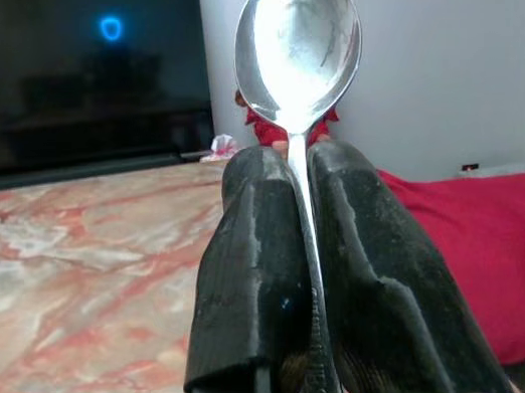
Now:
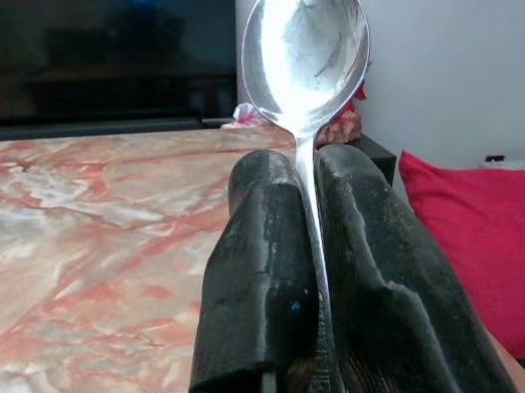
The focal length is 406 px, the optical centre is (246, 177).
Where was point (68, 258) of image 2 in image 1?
[48, 307]
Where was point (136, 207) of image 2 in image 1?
[116, 248]
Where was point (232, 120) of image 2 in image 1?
[211, 152]
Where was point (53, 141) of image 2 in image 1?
[31, 189]
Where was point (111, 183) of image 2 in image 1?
[90, 226]
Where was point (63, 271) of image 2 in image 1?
[43, 321]
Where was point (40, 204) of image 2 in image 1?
[19, 255]
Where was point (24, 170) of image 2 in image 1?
[2, 221]
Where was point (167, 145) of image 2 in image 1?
[145, 183]
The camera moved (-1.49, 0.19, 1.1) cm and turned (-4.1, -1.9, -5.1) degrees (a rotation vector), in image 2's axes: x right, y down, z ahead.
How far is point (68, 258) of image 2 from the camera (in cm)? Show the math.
Match in image 1: (48, 307)
Lens distortion: small
With the camera's turn undone = (48, 307) rotated by (4.1, 1.9, 5.1) degrees = (59, 257)
Parallax in x = 59 - 68 = -9 px, too small to triangulate
Depth by eye ≈ 41.7 cm
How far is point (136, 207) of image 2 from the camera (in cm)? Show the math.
Match in image 1: (116, 248)
Lens distortion: small
With the camera's turn undone = (116, 248) rotated by (4.1, 1.9, 5.1) degrees = (127, 207)
Parallax in x = 127 - 136 = -9 px, too small to triangulate
Depth by eye ≈ 52.2 cm
